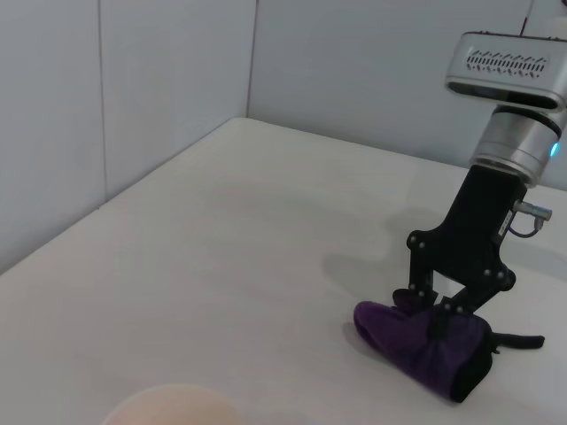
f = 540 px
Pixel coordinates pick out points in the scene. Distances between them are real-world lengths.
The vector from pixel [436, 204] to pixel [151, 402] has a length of 53 centimeters.
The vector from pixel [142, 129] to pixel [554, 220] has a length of 54 centimeters.
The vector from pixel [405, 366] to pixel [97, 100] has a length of 39 centimeters.
